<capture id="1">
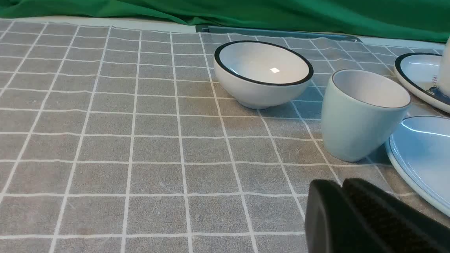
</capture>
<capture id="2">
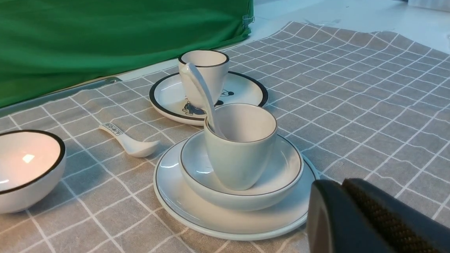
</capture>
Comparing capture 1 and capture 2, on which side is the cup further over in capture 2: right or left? Left
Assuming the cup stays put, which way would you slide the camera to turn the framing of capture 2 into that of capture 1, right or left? Left
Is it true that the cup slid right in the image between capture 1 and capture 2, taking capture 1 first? No
